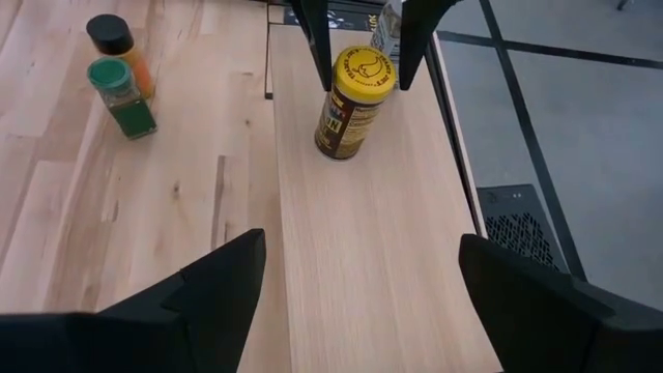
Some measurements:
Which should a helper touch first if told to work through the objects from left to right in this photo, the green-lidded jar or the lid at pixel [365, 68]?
the green-lidded jar
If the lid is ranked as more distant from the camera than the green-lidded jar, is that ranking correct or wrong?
wrong
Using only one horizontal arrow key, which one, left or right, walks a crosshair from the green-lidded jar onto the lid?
right
